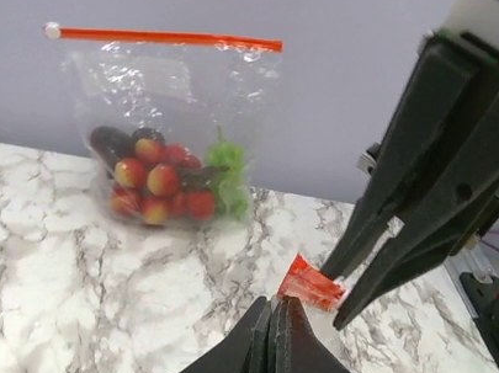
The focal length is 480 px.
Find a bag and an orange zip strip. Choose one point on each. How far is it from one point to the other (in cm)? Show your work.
Bag: at (171, 105), depth ≈ 58.7 cm
Orange zip strip: at (67, 31), depth ≈ 52.8 cm
Gap in the image plane ≈ 12.0 cm
Depth gap = 58.7 - 52.8 = 5.9 cm
Straight-line distance = sqrt(gap in the image plane^2 + depth gap^2) = sqrt(12.0^2 + 5.9^2) = 13.4 cm
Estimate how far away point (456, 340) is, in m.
0.61
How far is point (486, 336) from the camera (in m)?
0.63
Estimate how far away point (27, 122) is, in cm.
70.9
